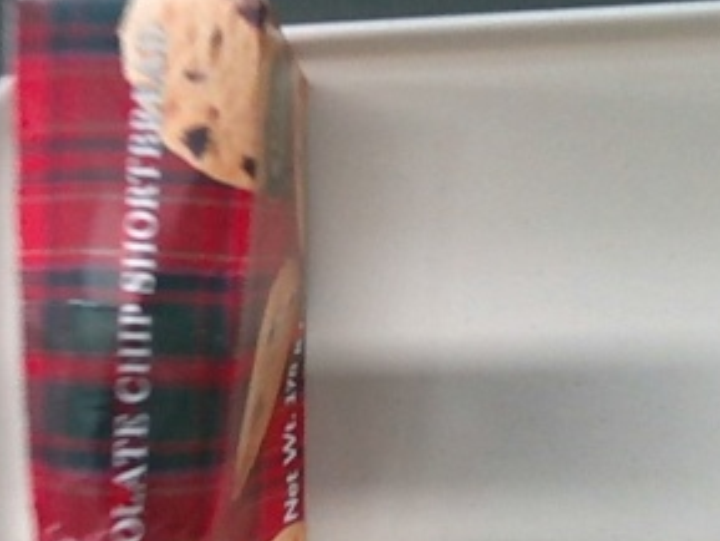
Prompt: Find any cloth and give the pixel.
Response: No cloth in this image.

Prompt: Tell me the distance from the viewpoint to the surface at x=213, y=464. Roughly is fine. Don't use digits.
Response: Fourteen centimetres.

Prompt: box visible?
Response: Yes.

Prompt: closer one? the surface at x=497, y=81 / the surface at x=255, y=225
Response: The surface at x=255, y=225.

